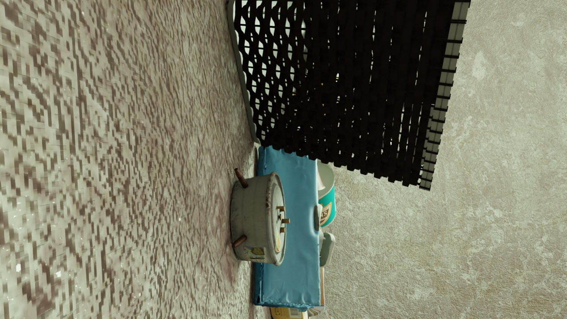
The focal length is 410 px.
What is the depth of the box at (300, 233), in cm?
57.0
